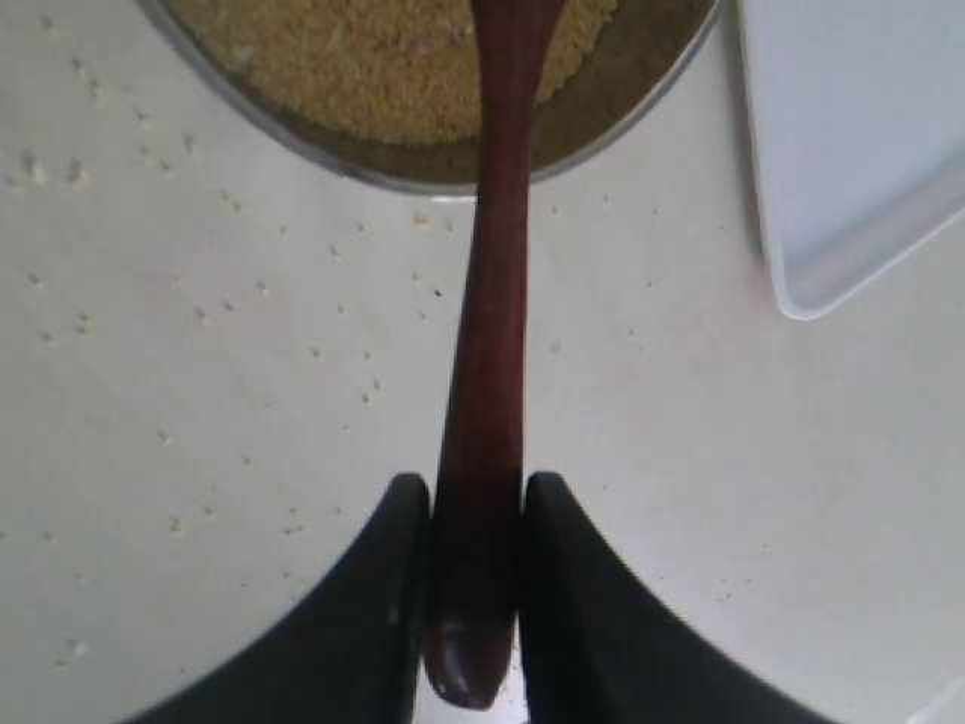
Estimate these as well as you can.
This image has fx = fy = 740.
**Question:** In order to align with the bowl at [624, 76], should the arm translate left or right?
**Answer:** I'm going with right.

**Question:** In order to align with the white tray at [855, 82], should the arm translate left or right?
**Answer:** I'm going with right.

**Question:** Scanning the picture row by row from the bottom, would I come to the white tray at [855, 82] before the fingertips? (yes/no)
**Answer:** No.

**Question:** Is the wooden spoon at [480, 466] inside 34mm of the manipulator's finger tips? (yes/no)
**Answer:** yes

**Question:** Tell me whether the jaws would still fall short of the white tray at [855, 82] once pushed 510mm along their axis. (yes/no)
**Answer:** no

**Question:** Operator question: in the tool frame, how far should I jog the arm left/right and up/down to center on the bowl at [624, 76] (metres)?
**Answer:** Go 0.035m right and 0.067m up.

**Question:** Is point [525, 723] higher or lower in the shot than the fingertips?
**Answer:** In the shot, point [525, 723] appears lower than the fingertips.

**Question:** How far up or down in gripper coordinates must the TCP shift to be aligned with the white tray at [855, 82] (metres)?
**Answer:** Move 0.060m up.

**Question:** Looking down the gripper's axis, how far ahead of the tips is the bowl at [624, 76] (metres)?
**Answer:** I'd say 0.081m.

